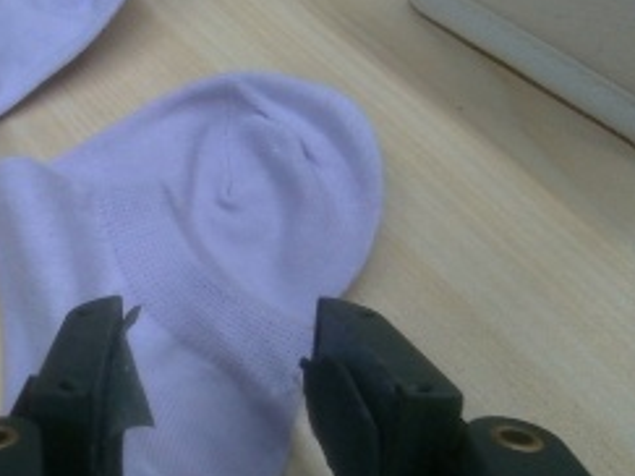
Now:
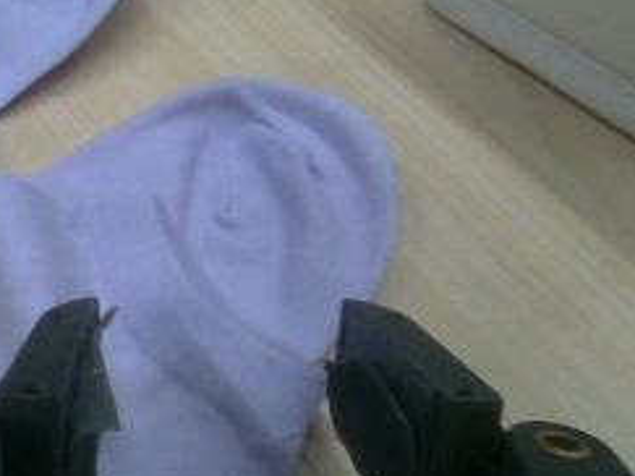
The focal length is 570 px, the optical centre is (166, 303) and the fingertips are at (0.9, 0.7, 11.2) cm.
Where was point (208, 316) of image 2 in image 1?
[213, 285]
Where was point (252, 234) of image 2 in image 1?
[252, 214]
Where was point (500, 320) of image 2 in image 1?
[482, 288]
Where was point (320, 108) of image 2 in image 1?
[312, 98]
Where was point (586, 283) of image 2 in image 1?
[561, 253]
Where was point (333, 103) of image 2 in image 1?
[324, 93]
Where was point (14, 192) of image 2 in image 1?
[33, 174]
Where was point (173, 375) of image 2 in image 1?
[182, 339]
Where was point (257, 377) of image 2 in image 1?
[258, 340]
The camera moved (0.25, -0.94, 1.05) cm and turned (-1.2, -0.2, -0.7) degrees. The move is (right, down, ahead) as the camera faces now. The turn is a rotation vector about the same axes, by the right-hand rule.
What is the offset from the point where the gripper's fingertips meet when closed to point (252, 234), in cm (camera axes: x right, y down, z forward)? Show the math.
Match in image 1: (252, 214)
Lens distortion: small
With the camera's turn undone = (252, 214) rotated by (1.2, 0.2, 0.7) degrees = (255, 203)
Parallax in y = 203 - 234 = -31 px
Pixels from centre = 203 - 303 = -100 px
Depth = (focal length · move down - pixels from centre · move ahead) / parallax = (570 · (-0.94) - (-100) · 1.05) / (-31) = (-535.8 - (-105)) / (-31) = -430.8 / (-31) = 13.9 cm
Right of the camera = (x - centre x) · depth / focal length = (252 - 166) · 13.9 / 570 = 2.1 cm
Down from the camera = (y - centre y) · depth / focal length = (234 - 303) · 13.9 / 570 = -1.7 cm
From the fingertips = (right, down, depth) - fingertips = (2.1, -1.7, 13.9) - (0.9, 0.7, 11.2) = (1.2, -2.4, 2.7) cm
Between the fingers? no
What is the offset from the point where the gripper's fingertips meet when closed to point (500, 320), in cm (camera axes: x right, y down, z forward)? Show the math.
Match in image 1: (482, 288)
Lens distortion: small
With the camera's turn undone = (482, 288) rotated by (1.2, 0.2, 0.7) degrees = (485, 280)
Parallax in y = 280 - 320 = -40 px
Pixels from centre = 280 - 303 = -23 px
Depth = (focal length · move down - pixels from centre · move ahead) / parallax = (570 · (-0.94) - (-23) · 1.05) / (-40) = (-535.8 - (-24.15)) / (-40) = -511.65 / (-40) = 12.8 cm
Right of the camera = (x - centre x) · depth / focal length = (500 - 166) · 12.8 / 570 = 7.5 cm
Down from the camera = (y - centre y) · depth / focal length = (320 - 303) · 12.8 / 570 = 0.4 cm
From the fingertips = (right, down, depth) - fingertips = (7.5, 0.4, 12.8) - (0.9, 0.7, 11.2) = (6.6, -0.3, 1.6) cm
Between the fingers? no
